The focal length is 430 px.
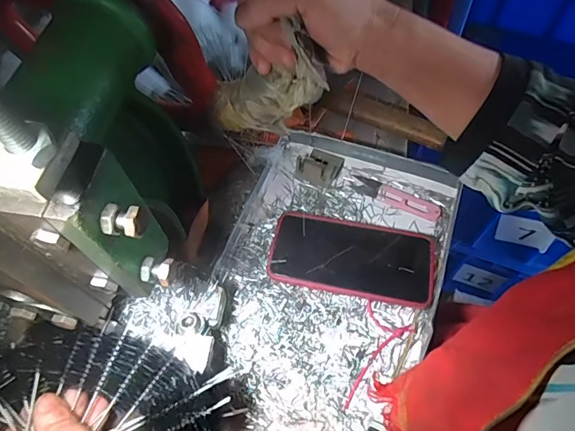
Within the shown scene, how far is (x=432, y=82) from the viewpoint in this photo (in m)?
0.299

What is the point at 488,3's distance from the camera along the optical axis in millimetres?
901

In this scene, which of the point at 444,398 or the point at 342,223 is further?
the point at 342,223

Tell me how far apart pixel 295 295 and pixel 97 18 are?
0.924 feet

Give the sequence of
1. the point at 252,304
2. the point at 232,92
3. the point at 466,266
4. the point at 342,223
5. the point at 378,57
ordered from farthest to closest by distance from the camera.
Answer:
the point at 466,266
the point at 342,223
the point at 252,304
the point at 232,92
the point at 378,57

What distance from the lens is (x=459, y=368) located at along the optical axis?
25.2 cm

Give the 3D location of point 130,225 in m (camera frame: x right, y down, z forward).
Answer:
(-0.070, 0.004, 0.189)

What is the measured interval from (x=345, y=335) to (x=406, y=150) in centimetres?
24.0

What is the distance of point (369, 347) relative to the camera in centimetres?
39.8

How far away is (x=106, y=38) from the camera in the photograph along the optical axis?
0.264 meters

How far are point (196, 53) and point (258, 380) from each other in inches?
11.07

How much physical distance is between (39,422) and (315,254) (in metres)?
0.262

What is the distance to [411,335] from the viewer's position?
40.2 centimetres

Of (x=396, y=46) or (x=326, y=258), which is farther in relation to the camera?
(x=326, y=258)

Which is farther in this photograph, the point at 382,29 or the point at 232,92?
the point at 232,92

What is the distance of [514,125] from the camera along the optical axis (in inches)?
11.96

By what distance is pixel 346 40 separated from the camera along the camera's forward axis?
10.85 inches

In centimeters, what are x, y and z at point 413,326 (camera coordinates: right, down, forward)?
(12.0, 10.6, 40.7)

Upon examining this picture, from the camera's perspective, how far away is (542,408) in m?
0.197

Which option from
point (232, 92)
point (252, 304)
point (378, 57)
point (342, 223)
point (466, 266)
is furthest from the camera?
point (466, 266)

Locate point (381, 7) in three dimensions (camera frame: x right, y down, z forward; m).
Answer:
(0.061, -0.135, 0.277)

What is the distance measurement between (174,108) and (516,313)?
1.050ft

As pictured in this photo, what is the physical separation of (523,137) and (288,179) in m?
0.252
